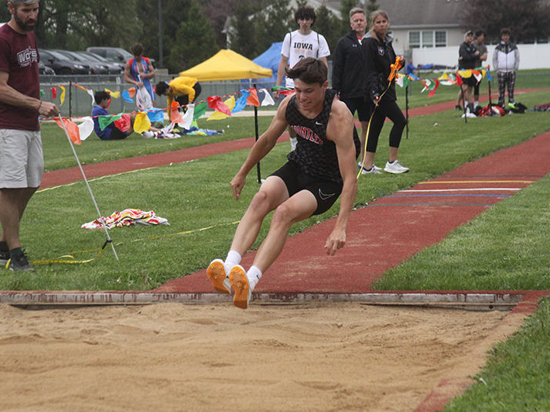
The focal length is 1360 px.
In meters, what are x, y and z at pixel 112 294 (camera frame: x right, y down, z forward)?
(-1.13, 0.61, 9.48)

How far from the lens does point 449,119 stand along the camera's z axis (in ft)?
124

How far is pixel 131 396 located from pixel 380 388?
3.84ft

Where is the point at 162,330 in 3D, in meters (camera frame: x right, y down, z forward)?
(-0.69, 0.76, 8.33)

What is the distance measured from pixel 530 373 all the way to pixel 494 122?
1126 inches

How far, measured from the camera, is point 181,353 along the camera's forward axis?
7.51 meters

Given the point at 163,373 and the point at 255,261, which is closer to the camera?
the point at 163,373

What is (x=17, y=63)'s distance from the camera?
11.1 m

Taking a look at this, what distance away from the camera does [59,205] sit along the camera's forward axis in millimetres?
16889

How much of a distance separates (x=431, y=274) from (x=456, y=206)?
5.51 meters

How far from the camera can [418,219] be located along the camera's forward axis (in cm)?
1429

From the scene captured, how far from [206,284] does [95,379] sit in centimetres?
350

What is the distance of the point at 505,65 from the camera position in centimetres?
3899

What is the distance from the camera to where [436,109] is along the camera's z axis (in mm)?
46649

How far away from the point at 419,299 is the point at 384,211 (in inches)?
252

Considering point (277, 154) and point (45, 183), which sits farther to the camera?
point (277, 154)

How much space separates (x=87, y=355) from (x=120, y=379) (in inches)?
30.6

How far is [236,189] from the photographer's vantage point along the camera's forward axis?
9945 millimetres

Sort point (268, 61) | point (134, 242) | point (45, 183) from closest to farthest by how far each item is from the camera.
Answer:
1. point (134, 242)
2. point (45, 183)
3. point (268, 61)

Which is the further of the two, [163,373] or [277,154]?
[277,154]

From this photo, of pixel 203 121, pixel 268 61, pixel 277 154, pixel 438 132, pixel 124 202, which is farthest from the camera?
pixel 268 61

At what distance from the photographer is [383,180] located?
19187mm

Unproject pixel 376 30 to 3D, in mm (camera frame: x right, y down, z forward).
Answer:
(1399, -2424, 18813)
